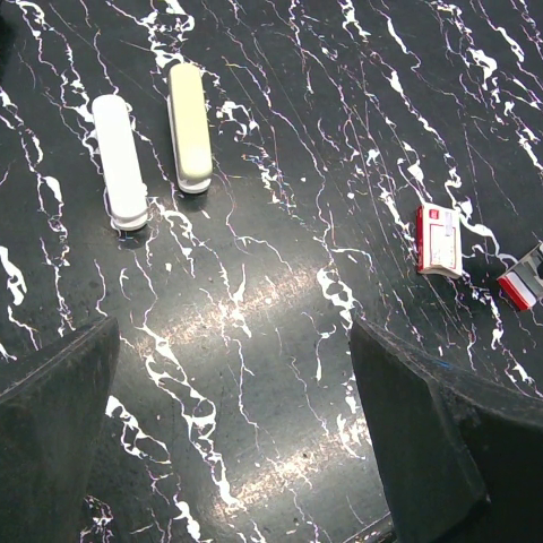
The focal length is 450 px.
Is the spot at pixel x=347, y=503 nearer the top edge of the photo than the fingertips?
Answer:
no
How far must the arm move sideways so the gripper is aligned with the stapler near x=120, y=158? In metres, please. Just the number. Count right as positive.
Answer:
-0.094
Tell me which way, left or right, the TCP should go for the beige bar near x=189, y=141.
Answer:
left
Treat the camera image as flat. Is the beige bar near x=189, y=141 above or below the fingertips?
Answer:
above
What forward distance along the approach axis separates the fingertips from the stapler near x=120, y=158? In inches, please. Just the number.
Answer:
8.5
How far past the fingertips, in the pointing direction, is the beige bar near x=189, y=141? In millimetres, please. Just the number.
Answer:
240
